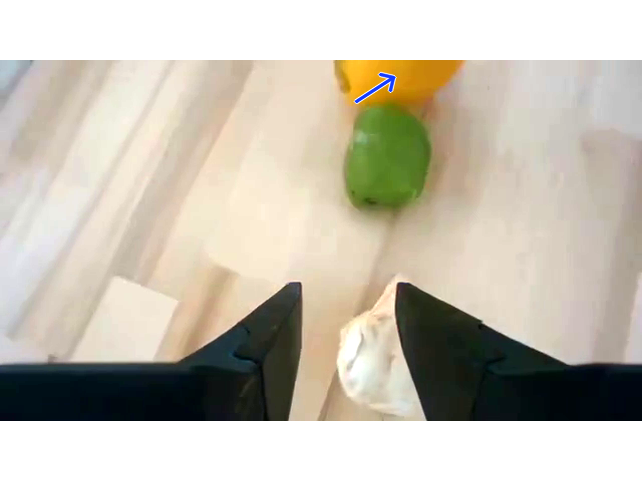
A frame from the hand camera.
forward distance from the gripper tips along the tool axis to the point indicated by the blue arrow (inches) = 3.1
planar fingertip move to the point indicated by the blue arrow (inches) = right 0.9, up 3.1
